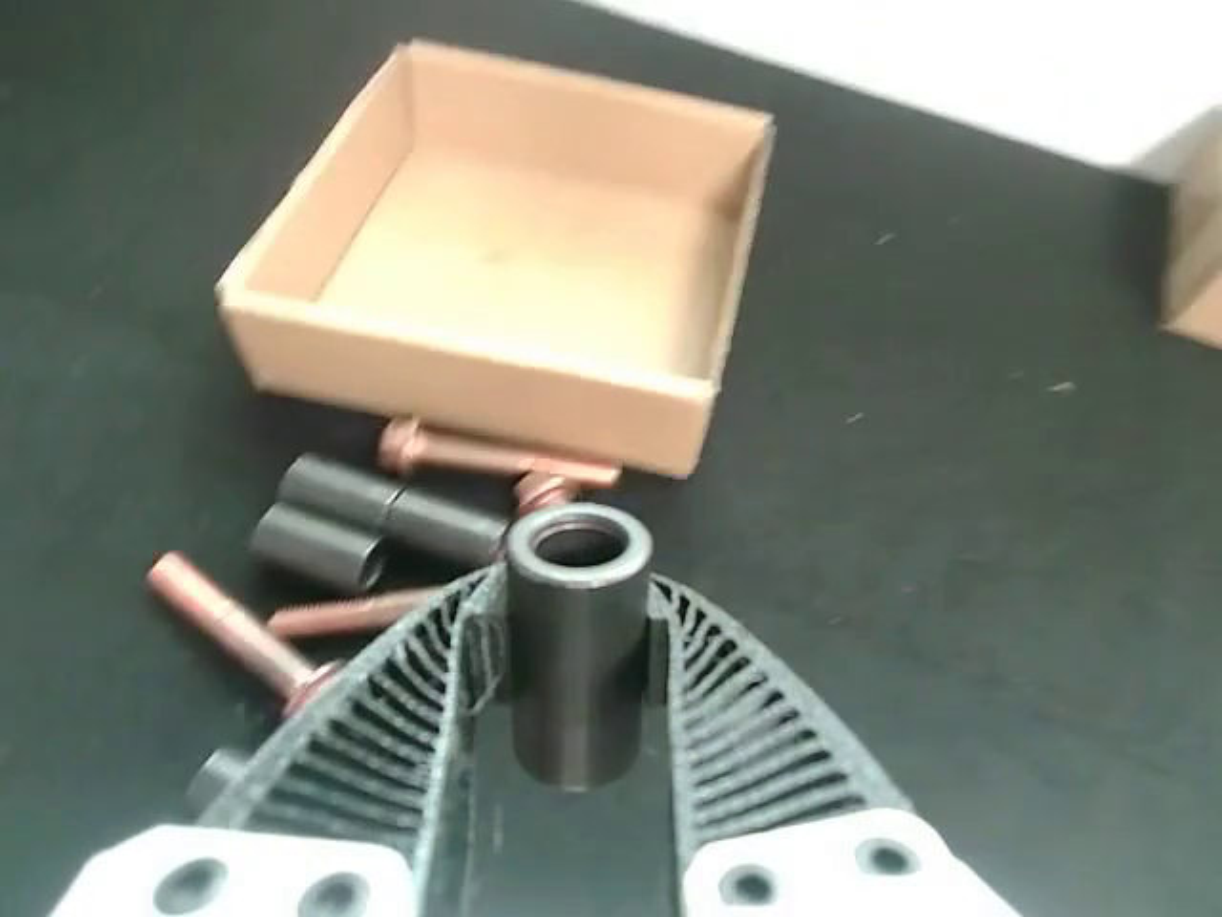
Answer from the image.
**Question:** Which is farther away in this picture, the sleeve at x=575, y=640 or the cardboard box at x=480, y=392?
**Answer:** the cardboard box

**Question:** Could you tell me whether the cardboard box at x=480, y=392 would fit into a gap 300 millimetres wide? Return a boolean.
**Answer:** true

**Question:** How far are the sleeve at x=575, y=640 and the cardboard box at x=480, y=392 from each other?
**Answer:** 6.4 inches

